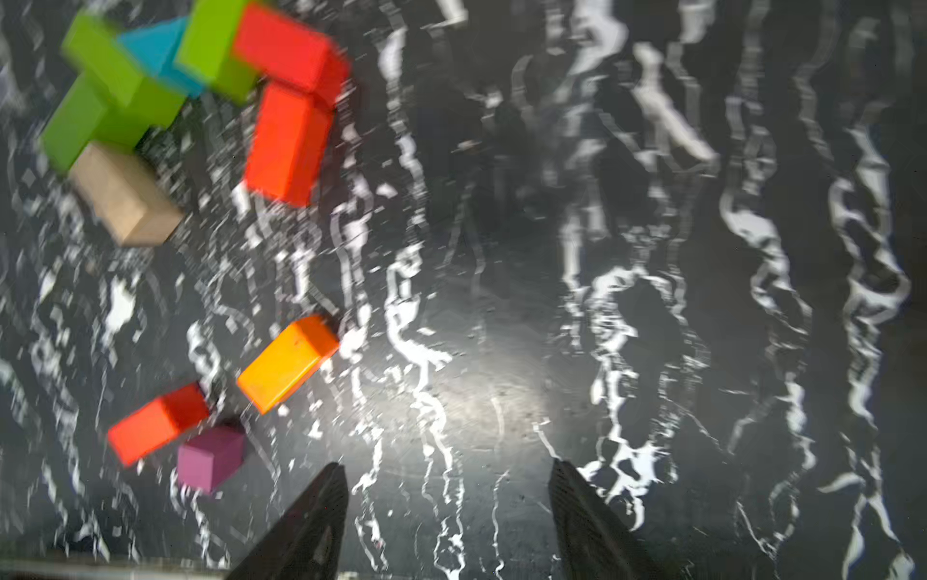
Along the direction of approach, how far does the beige wooden brick at pixel (114, 180) lie ahead of the tips?

6.5 in

How far apart sideways are the gripper tips and the beige wooden brick at pixel (114, 180), and in what direction?

Left by 9.1 in

To have my jaws aim straight at the beige wooden brick at pixel (114, 180), which way in my camera view: up or down?

Up

